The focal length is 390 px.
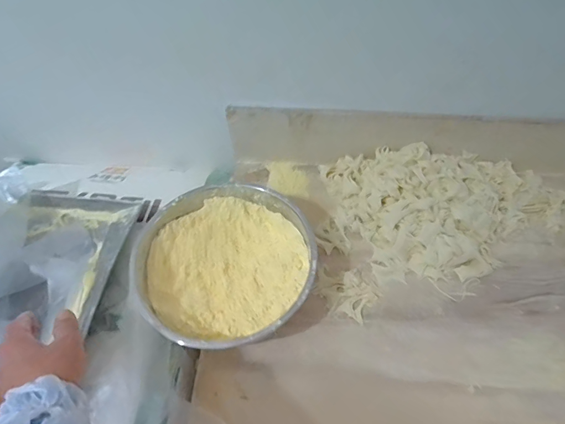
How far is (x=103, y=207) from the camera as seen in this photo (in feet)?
2.258

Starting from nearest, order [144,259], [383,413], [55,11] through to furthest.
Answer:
1. [383,413]
2. [144,259]
3. [55,11]

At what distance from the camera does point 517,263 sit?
0.618m

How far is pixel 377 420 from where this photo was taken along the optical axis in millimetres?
511

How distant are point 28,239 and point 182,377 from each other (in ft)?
1.144

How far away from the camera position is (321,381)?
0.537m

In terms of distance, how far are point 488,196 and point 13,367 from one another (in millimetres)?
675

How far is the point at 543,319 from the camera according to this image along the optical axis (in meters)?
0.566

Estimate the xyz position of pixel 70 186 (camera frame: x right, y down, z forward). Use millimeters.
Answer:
(-379, -46, 734)

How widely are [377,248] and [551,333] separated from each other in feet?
0.946

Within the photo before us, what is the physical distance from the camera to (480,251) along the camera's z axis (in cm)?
62.0

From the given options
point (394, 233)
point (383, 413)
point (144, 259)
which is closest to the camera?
point (383, 413)

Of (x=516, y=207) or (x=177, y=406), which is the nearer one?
(x=177, y=406)

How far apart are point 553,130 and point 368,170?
325mm

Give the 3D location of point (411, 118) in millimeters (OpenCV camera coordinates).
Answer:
(224, -162, 655)

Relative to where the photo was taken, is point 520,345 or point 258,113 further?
point 258,113

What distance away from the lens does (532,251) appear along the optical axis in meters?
0.630

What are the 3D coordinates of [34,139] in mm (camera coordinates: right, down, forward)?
(-504, -148, 840)

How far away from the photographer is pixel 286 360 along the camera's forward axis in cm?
55.1

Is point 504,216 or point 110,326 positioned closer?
point 110,326

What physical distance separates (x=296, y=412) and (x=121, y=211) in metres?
0.425

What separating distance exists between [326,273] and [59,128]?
633 mm

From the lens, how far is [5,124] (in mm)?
814
